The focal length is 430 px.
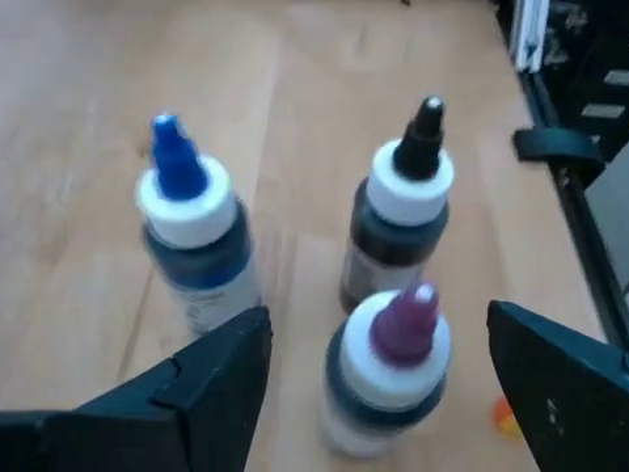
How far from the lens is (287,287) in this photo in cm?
21.6

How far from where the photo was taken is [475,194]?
253mm

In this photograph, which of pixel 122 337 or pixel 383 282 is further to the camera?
pixel 122 337

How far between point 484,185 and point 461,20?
190mm

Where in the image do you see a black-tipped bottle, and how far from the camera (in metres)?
(400, 197), 0.130 metres

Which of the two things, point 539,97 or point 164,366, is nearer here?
point 164,366

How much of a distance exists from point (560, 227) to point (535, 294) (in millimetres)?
51

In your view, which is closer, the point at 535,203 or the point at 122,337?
the point at 122,337

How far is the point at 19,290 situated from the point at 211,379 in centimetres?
19.0

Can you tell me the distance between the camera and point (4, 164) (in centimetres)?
25.6

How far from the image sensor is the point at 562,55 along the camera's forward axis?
42.3cm

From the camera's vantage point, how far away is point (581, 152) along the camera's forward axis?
26.3cm

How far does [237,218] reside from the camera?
0.141 metres

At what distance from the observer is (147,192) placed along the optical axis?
4.88 inches

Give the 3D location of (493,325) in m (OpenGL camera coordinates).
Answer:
(0.044, -0.022, -0.102)

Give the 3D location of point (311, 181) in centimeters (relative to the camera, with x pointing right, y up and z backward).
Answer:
(-0.2, 3.2, -25.5)

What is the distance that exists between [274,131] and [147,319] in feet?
0.460

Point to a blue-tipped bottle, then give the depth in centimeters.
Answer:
(189,224), 12.3 centimeters

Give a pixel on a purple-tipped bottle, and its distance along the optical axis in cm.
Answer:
[389, 357], 9.7 cm

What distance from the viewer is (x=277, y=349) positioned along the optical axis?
0.650 ft
